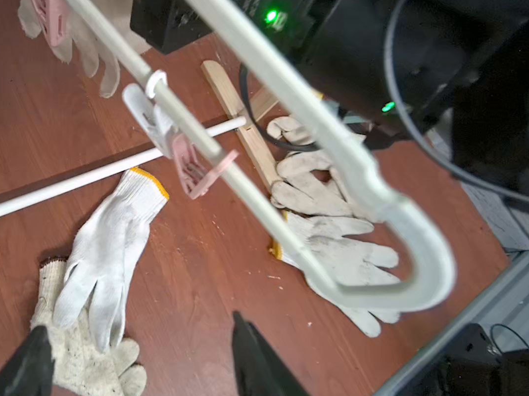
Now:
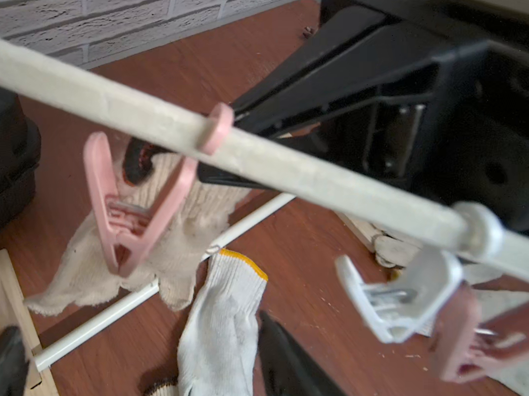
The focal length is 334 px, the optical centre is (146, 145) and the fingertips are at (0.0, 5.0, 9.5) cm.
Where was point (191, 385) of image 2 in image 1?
[77, 262]
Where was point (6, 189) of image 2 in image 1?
out of view
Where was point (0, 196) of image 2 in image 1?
out of view
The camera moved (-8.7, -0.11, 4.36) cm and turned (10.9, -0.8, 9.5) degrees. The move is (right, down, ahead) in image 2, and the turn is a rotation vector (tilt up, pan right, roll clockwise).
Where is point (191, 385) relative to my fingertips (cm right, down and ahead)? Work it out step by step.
In image 1: (77, 262)
Lens distortion: small
With the camera's turn undone = (77, 262) rotated by (-10.9, 0.8, -9.5) degrees = (103, 350)
Disparity in x = 103 − 191 = -88 px
Pixels from centre = 103 − 146 = -43 px
Depth = (focal length × move right − pixels from centre × move ahead) / disparity = (334 × (-8.7) − (-43) × 4.36) / (-88) = (-2905.8 − (-187.48)) / (-88) = -2718.32 / (-88) = 30.9 cm
Right of the camera ≈ 4.2 cm
Down from the camera ≈ 20.8 cm
Offset = (right, down, depth) − fingertips = (4.2, 20.8, 30.9) − (0.0, 5.0, 9.5) = (4.2, 15.8, 21.4) cm
Between the fingers? no
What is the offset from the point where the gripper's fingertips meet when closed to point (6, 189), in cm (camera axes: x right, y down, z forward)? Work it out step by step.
In image 1: out of view, so can't triangulate
Depth ≈ 30.2 cm
Right of the camera ≈ -12.6 cm
Down from the camera ≈ 3.7 cm
Offset = (right, down, depth) − fingertips = (-12.6, 3.7, 30.2) − (0.0, 5.0, 9.5) = (-12.6, -1.3, 20.7) cm
Between the fingers? no
